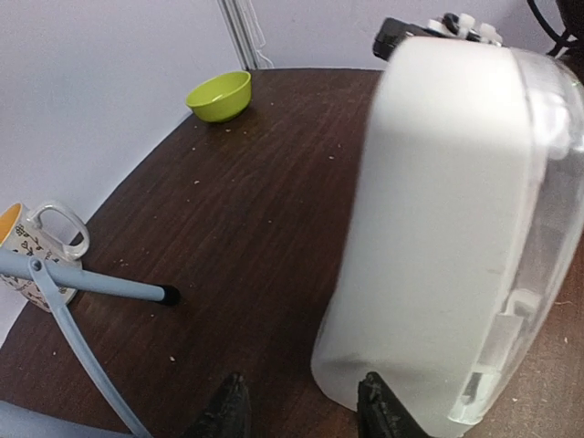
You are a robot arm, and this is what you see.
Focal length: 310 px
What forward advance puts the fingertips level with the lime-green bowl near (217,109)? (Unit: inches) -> 15.5 in.
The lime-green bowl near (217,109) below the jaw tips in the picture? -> No.
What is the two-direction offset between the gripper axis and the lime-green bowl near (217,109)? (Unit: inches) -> Move the gripper 5.0 in to the left and 2.9 in up.
